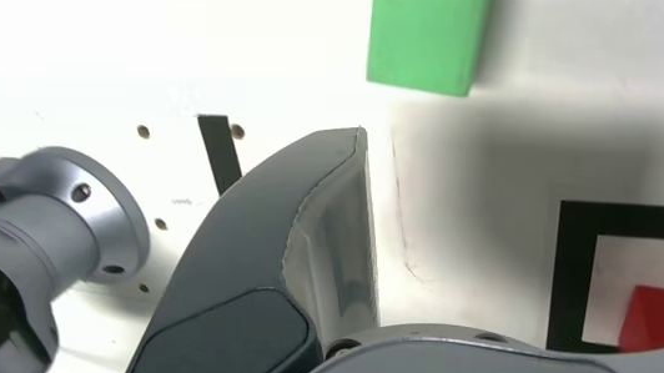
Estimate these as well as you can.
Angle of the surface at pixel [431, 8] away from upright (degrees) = 89
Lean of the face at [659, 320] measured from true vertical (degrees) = 3
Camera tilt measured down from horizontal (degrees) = 54
